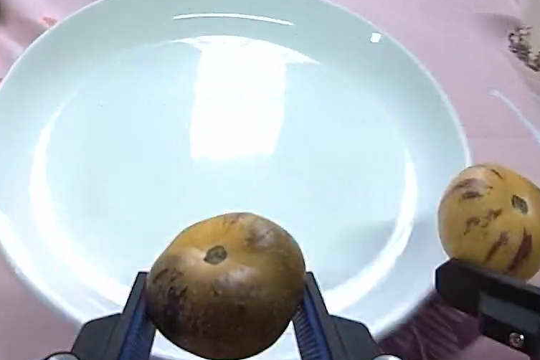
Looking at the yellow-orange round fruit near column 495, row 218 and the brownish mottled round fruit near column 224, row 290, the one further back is the yellow-orange round fruit.
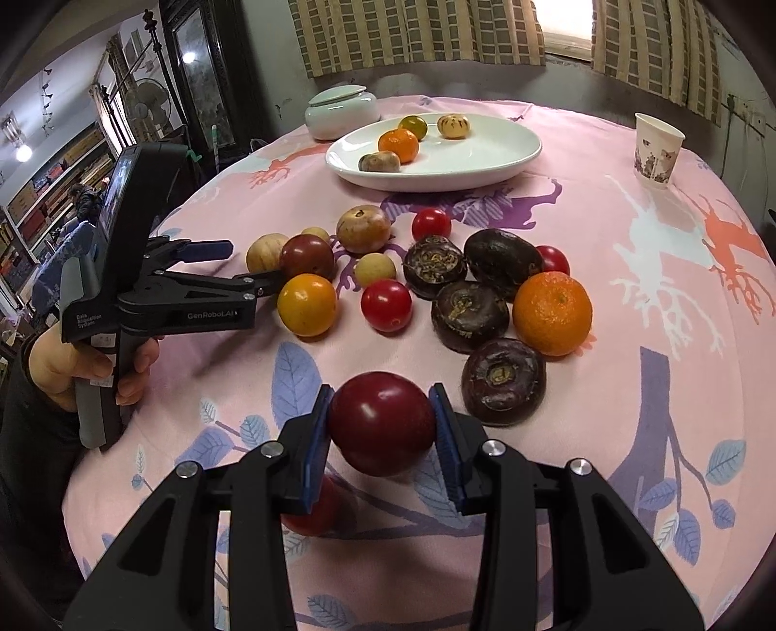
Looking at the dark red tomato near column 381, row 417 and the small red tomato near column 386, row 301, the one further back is the small red tomato.
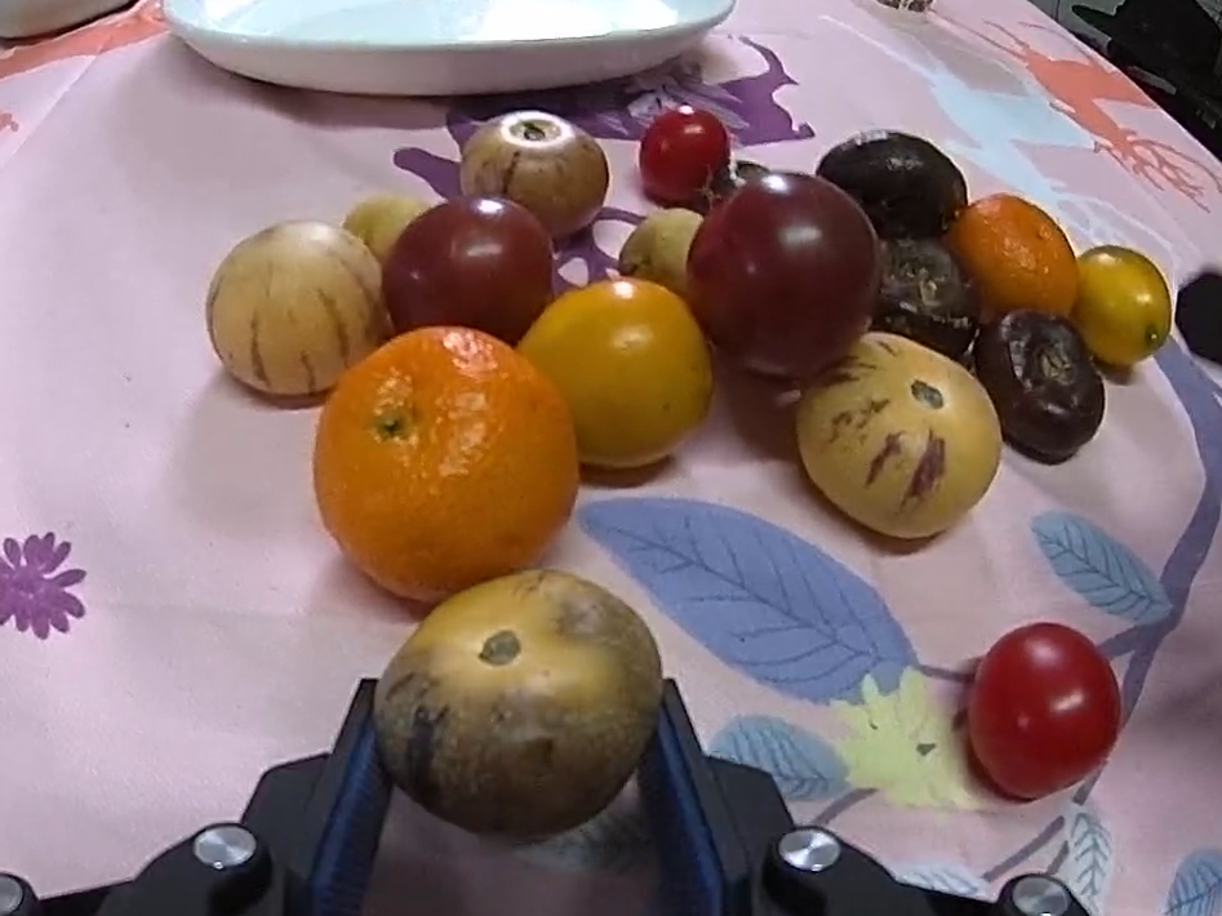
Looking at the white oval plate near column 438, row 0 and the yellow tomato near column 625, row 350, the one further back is the white oval plate.
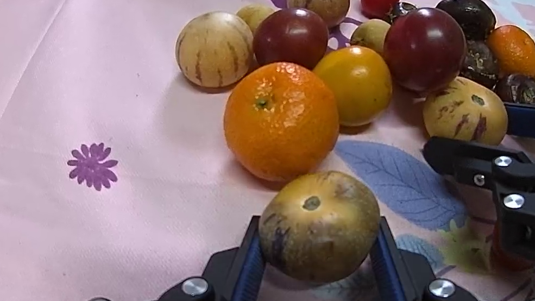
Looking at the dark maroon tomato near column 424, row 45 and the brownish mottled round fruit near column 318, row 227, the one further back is the dark maroon tomato.
